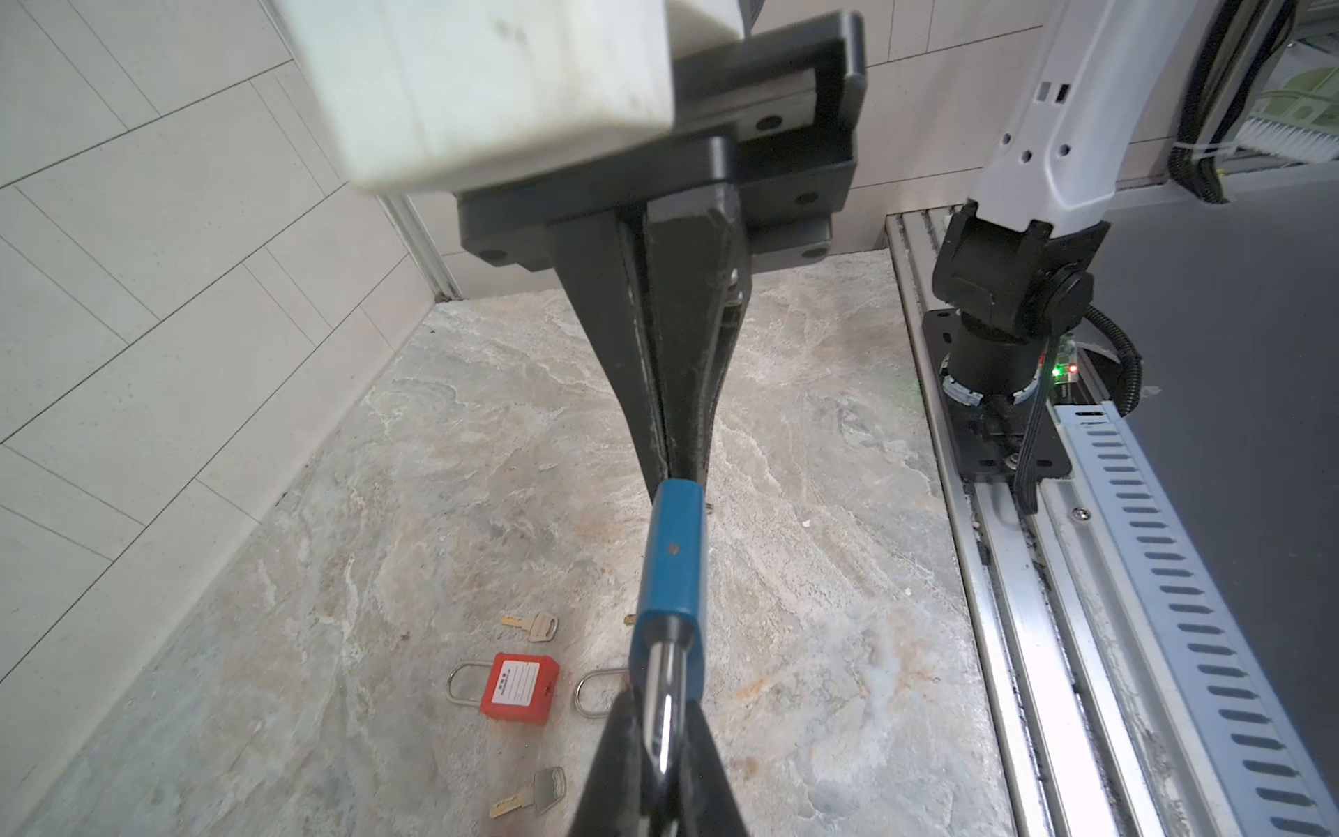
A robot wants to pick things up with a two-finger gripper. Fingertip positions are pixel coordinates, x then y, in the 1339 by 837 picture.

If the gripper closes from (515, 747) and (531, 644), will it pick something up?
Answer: Yes

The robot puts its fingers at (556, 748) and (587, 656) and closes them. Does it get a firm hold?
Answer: No

